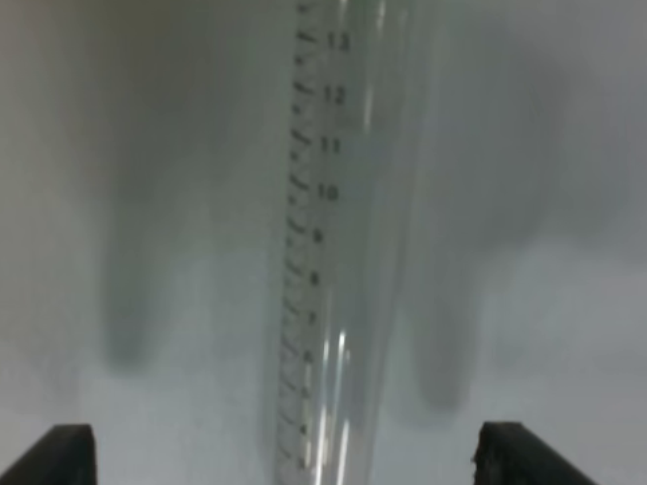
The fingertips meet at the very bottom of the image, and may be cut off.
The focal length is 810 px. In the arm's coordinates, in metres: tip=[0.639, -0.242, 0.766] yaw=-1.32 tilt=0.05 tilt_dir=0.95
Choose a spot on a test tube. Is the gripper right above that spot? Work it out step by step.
Test tube: pixel (343, 287)
Going straight down, the gripper lands at: (273, 399)
Gap right in the picture ≈ 0.012 m
Gap up in the picture ≈ 0.022 m
Picture right, in the arm's axes = (cos(yaw), sin(yaw)) = (cos(-1.32), sin(-1.32)) = (0.248, -0.969)
Picture up, in the arm's axes = (-sin(yaw), cos(yaw)) = (0.969, 0.248)
Move = gap right × picture right + gap up × picture up = 0.012 × (0.248, -0.969) + 0.022 × (0.969, 0.248) = (0.024, -0.006) m
Goal = tip + move = (0.639, -0.242) + (0.024, -0.006) = (0.663, -0.248) m
Length of the move = √(0.024² + (-0.006)²) = 0.025 m
Lined up (within 0.02 m)? 0.025 ≥ 0.02, so no
